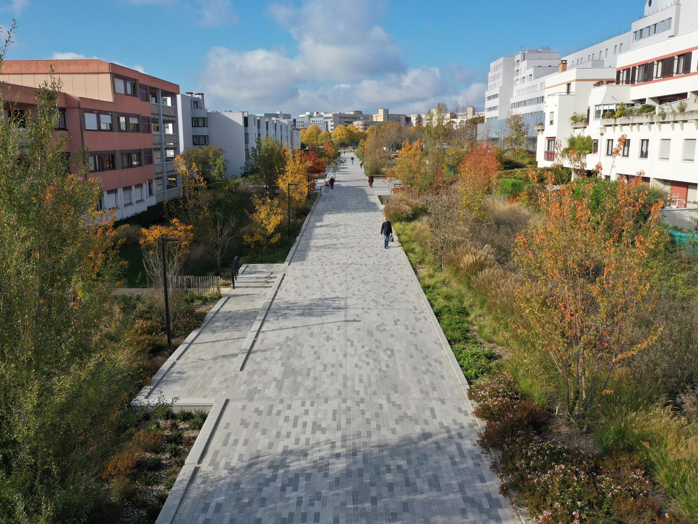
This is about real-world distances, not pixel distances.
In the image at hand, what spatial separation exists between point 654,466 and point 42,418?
24.1 ft

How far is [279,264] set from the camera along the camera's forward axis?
20.3 metres

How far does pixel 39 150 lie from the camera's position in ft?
16.7

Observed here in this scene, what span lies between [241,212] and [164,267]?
67.6ft

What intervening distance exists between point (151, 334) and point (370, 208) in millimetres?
24098

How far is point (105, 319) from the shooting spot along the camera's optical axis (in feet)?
23.1

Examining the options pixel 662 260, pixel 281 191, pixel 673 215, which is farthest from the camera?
pixel 281 191

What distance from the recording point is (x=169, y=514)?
6.37 metres

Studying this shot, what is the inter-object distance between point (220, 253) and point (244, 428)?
14.4 m

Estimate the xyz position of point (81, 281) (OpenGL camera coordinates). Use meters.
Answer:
(-3.11, -0.23, -5.83)

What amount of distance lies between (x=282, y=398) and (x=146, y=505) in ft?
10.1

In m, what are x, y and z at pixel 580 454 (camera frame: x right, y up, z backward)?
(3.16, -2.63, -6.99)

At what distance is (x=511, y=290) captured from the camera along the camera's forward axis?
1309 centimetres

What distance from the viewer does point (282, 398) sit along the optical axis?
9.36m

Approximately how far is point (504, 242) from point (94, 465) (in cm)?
1659

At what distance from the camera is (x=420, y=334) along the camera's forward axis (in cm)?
1275

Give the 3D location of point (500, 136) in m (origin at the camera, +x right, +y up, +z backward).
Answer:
(21.05, 17.38, -70.87)

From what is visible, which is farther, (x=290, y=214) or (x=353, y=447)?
(x=290, y=214)

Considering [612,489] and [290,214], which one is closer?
[612,489]

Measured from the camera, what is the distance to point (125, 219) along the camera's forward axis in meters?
30.0

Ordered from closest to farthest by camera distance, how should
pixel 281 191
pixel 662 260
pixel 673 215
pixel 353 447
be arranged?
1. pixel 353 447
2. pixel 662 260
3. pixel 673 215
4. pixel 281 191

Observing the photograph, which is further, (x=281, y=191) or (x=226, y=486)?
(x=281, y=191)

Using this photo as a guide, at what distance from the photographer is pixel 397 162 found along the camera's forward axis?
40.8m
